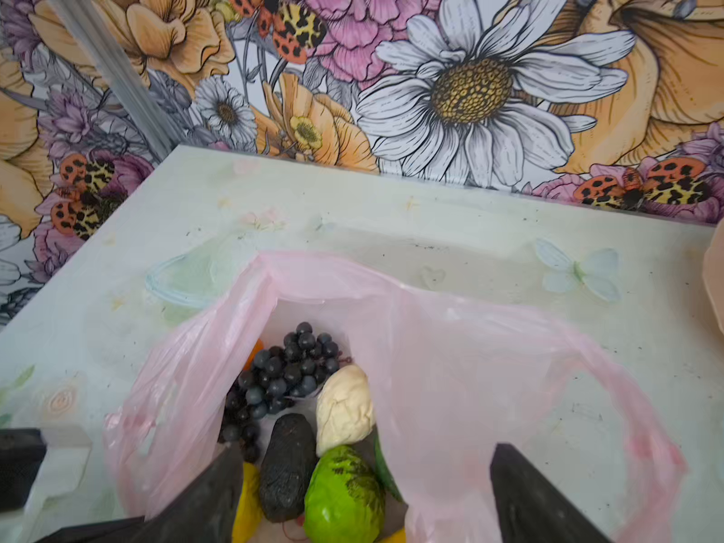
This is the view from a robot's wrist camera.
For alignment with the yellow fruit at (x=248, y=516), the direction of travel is left.
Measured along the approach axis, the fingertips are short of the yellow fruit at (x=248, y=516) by 3.6 inches.
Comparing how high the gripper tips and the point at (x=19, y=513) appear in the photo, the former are higher.
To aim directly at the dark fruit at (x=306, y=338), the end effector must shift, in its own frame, down.
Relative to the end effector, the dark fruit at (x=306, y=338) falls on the left.
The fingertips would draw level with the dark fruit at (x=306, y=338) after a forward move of 8.4 inches.
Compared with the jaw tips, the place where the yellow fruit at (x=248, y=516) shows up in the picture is lower.
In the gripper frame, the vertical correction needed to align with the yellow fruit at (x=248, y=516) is 7.6 inches down.
